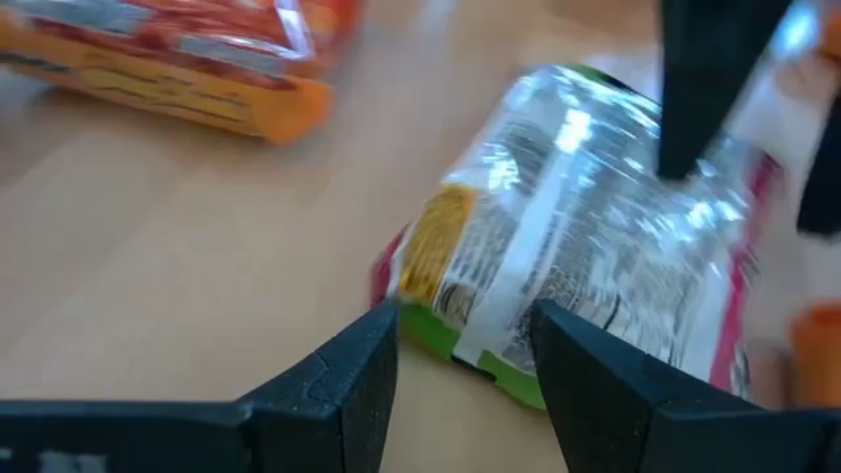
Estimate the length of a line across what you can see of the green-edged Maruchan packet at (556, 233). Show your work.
Physical size ~ 10.2 cm
Edge pixels: (443, 178), (740, 325)
Size in pixels = sqrt((740 - 443)**2 + (325 - 178)**2) = 331 px
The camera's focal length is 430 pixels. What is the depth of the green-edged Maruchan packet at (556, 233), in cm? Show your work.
Distance from the camera = focal length * physical size / size in pixels = 430 * 10.2 / 331 = 13.3 cm
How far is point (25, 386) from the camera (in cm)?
11.7
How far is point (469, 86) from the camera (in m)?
0.215
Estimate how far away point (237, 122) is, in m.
0.161
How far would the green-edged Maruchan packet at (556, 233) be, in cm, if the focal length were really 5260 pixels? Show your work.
Distance from the camera = focal length * physical size / size in pixels = 5260 * 10.2 / 331 = 162.1 cm
